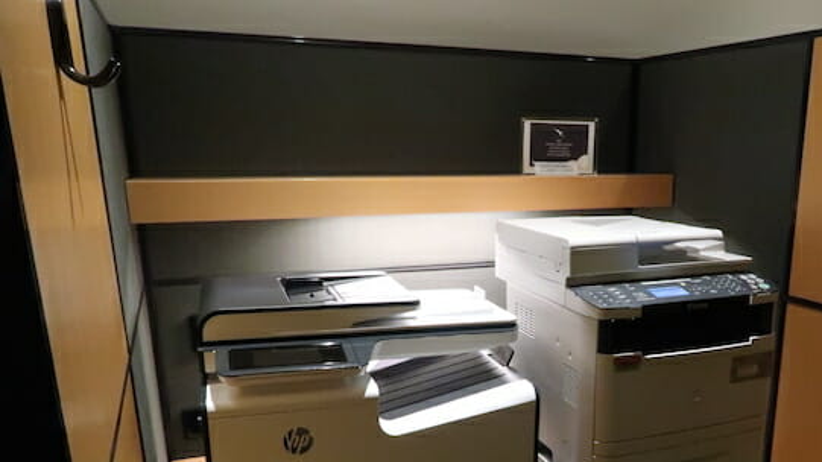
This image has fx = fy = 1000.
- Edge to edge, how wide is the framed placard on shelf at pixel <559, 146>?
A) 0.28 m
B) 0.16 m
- B) 0.16 m
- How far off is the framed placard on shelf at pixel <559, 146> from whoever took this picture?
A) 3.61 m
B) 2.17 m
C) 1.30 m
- B) 2.17 m
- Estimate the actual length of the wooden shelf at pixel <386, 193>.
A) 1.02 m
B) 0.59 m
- A) 1.02 m
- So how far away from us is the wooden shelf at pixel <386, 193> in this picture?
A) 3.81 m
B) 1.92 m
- B) 1.92 m
